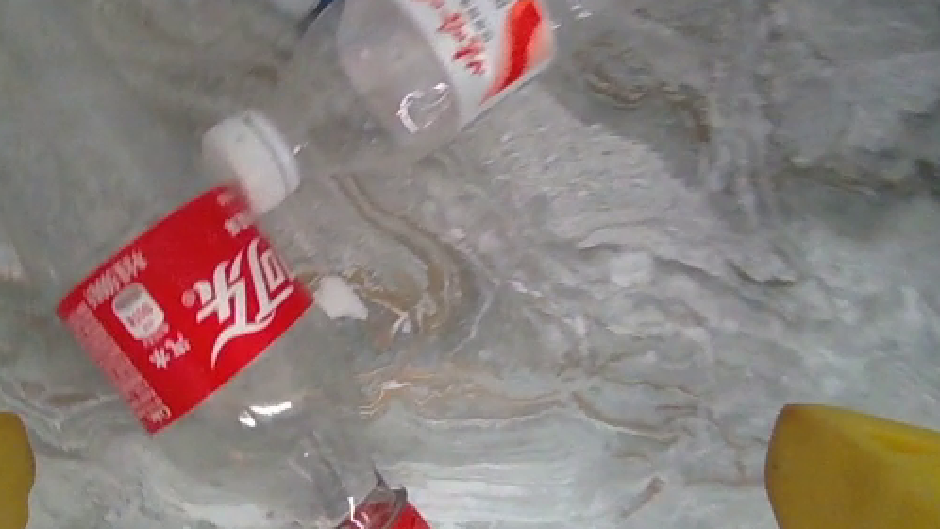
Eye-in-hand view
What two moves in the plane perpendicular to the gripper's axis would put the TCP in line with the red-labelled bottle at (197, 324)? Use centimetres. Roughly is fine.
It's 5cm left and 5cm down in the gripper's frame.
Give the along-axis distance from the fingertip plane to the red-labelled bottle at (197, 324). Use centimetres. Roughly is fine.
Roughly 9cm ahead of the tips.
